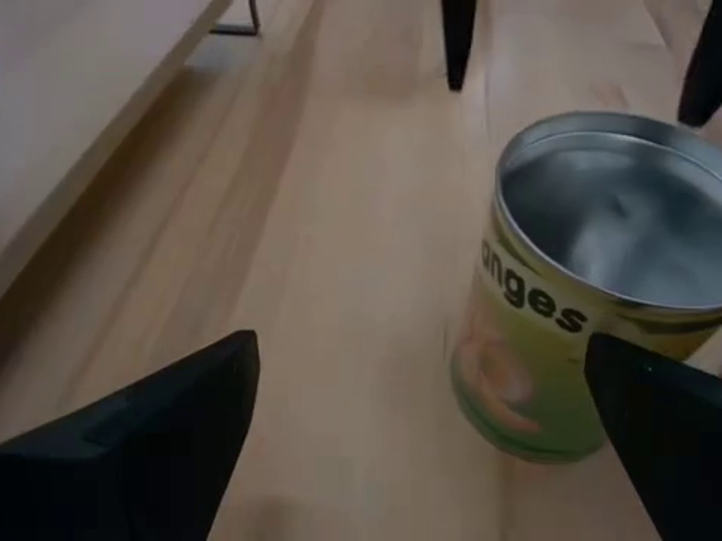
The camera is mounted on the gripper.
**From the camera, how far is the surface at 319,202? Use centimeters.**
25.4

**How far away does the surface at 175,145 sit from the point where this was shot? Use centimeters.**
28.6

**From the surface at 319,202, how far is the surface at 271,356? Use centimeters.**
9.1

**What's the distance between the surface at 400,107 and the surface at 175,145? Use centimeters.**
13.7

